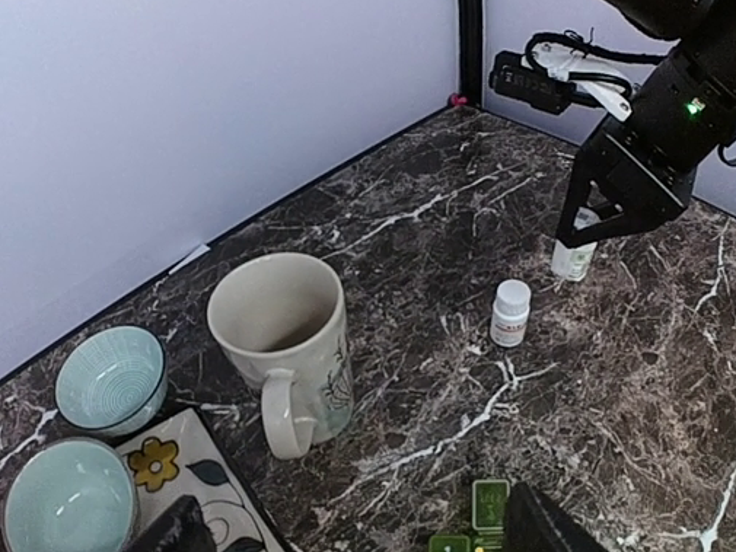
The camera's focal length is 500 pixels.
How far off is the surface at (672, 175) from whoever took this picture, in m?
Around 0.24 m
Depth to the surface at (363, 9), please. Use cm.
Around 62 cm
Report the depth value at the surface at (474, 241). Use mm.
Around 554 mm
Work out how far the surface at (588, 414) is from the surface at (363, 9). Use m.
Around 0.57 m
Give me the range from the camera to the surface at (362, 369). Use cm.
Around 45 cm
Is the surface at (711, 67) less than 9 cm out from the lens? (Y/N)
N
